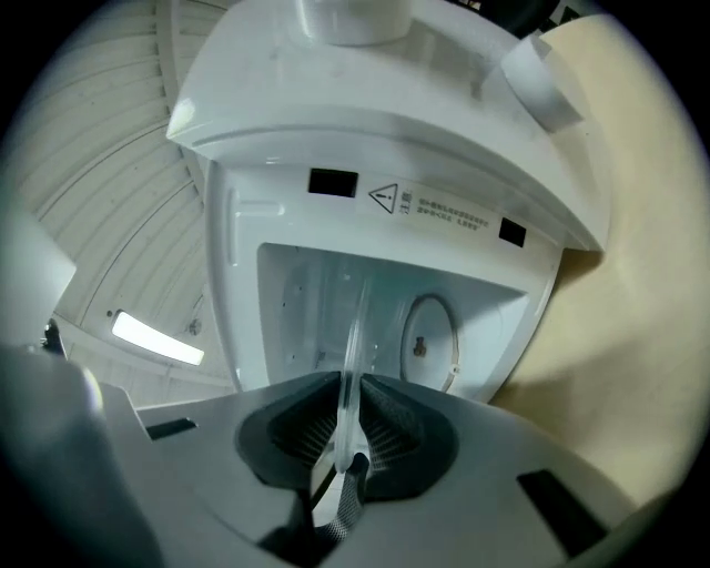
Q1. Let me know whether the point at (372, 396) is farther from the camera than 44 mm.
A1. Yes.

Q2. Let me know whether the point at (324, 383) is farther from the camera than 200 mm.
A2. No.

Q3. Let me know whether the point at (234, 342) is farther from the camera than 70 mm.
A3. Yes.

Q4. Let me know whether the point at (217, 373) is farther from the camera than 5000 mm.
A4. No.

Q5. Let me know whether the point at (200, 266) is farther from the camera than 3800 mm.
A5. No.

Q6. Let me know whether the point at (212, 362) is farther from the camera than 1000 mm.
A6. Yes.

